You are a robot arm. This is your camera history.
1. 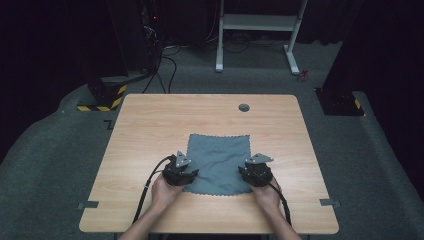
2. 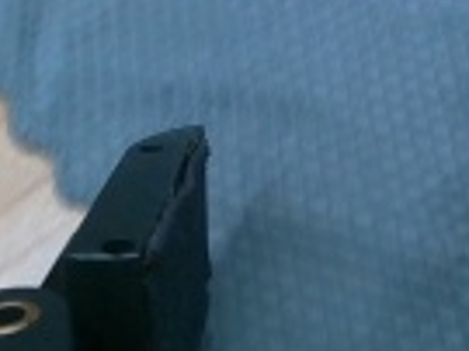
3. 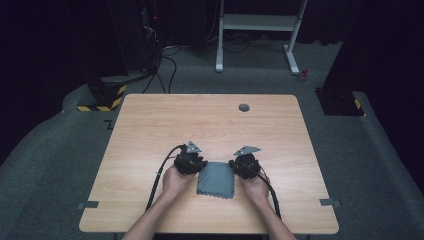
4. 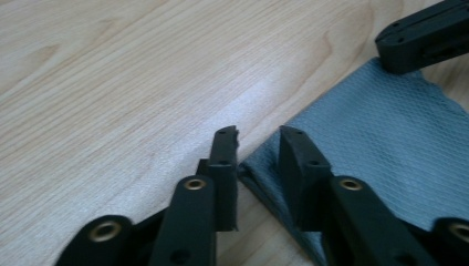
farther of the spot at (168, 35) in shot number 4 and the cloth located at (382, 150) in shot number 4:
The spot at (168, 35) in shot number 4
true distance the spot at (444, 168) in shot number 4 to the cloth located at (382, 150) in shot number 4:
32 millimeters
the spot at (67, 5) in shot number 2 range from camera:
138 millimeters
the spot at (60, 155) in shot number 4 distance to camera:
109 millimeters
